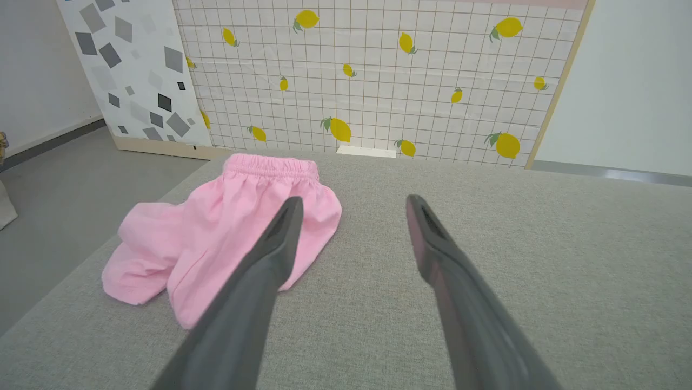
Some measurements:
### Can you tell me whether pixel [267, 204] or pixel [89, 104] is closer to the camera?
(1) pixel [89, 104]
(2) pixel [267, 204]
2

### Quick sanity check: the shorts at [215, 239] more than 120 mm out from the camera?
(1) Yes
(2) No
1

### Measure the straight-line distance from the shorts at [215, 239] to pixel [179, 147].
(1) 1191 mm
(2) 1861 mm
(3) 762 mm
1

### What's the range from the camera to pixel [463, 308]?
(1) 63 mm
(2) 111 mm
1

### In this picture, how far from the camera is pixel [408, 109]?
(1) 891 mm
(2) 296 mm
(3) 514 mm
(4) 171 mm
1

### Depth estimate for pixel [179, 147], please.
(1) 2182 mm
(2) 1186 mm
2

### What's the distance to pixel [596, 246] from the camera position?
(1) 518 mm
(2) 277 mm
2

